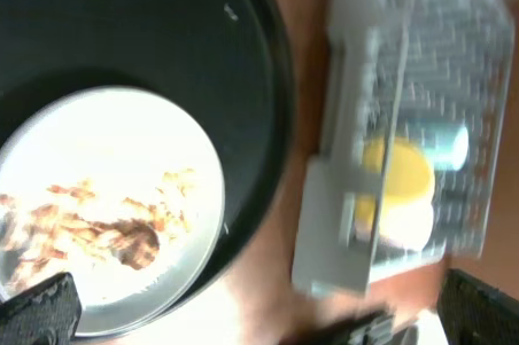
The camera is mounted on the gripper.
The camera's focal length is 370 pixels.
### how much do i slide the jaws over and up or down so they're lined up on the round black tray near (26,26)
Left: 6.0 inches / up: 1.7 inches

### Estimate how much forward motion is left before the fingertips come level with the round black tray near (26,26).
7.2 inches

